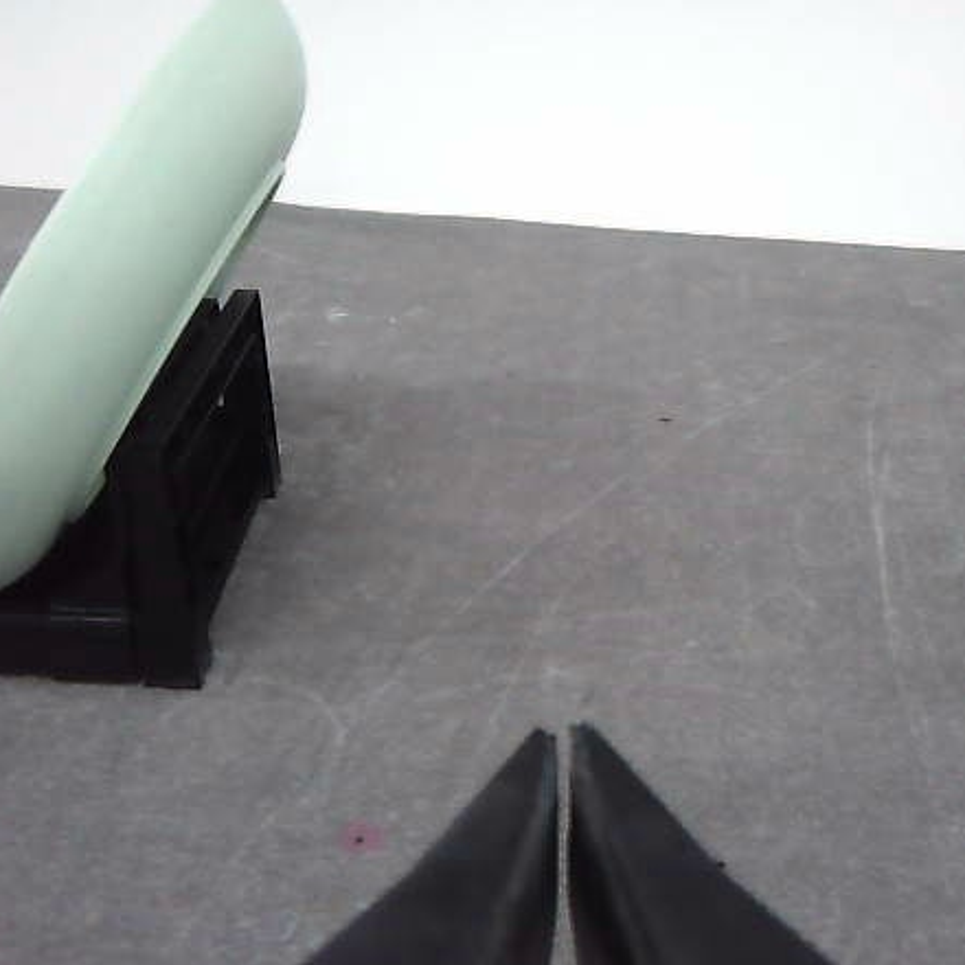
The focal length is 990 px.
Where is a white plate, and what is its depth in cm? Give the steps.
Pixel: (130, 251)
Edges: (20, 262), (169, 350)
Size in the image = sqrt((169 - 20)^2 + (350 - 262)^2) = 173 px
Real size: about 3.9 cm
Depth = focal length * real size / size in the image = 990 * 3.9 / 173 = 22.3 cm
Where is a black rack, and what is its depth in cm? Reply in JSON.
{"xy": [115, 608], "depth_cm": 28.1}
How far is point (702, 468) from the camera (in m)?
0.420
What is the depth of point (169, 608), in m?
0.277
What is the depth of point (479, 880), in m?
0.085
